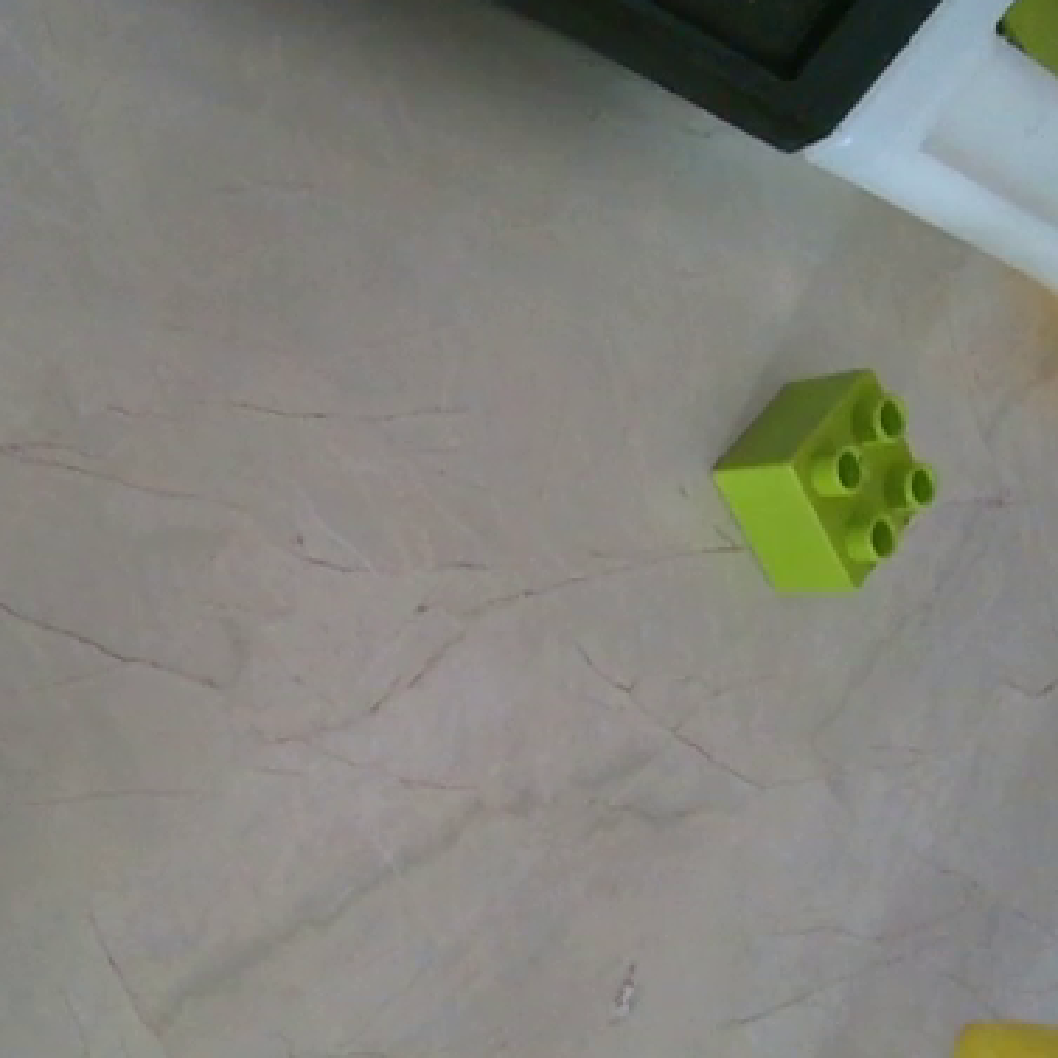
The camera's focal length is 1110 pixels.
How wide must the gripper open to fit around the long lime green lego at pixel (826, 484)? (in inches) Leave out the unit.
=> 1.4
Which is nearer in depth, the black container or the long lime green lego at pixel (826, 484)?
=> black container
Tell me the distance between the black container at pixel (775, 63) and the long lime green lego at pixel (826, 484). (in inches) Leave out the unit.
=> 2.8
